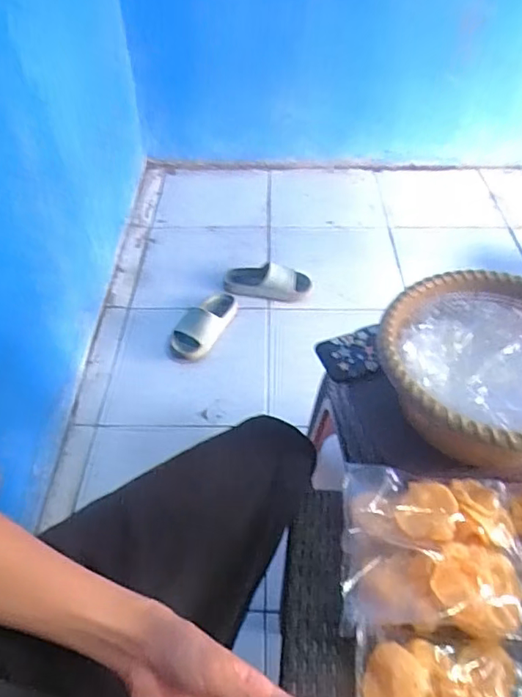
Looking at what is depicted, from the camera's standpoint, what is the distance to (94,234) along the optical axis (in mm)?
1427

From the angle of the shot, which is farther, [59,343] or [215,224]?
[215,224]

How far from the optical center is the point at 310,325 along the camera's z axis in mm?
1488

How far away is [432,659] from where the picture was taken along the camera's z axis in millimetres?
491

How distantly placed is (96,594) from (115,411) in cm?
91.9

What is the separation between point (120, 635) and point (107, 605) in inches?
0.94

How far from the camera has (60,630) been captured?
396 millimetres

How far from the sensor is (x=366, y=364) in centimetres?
74.4

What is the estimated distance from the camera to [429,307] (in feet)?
2.308

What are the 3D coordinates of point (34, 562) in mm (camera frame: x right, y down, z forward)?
(-176, 166, 405)

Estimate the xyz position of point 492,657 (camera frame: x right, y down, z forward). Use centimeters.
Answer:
(22.0, 29.4, 49.7)

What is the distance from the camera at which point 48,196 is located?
1085 millimetres

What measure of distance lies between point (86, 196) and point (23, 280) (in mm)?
387

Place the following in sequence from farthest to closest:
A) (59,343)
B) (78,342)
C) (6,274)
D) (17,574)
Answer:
(78,342) > (59,343) > (6,274) > (17,574)

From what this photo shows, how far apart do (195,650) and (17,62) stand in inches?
42.54

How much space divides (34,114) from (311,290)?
0.828 meters

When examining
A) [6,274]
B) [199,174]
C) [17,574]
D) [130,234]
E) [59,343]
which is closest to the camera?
[17,574]

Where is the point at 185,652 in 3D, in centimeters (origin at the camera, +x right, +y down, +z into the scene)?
(-5.6, 22.6, 38.8)

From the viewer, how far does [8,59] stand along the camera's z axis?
0.978m

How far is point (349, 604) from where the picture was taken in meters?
0.523

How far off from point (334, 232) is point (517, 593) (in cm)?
141.0

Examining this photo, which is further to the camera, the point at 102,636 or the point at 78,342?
the point at 78,342

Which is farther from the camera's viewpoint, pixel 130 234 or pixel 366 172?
pixel 366 172
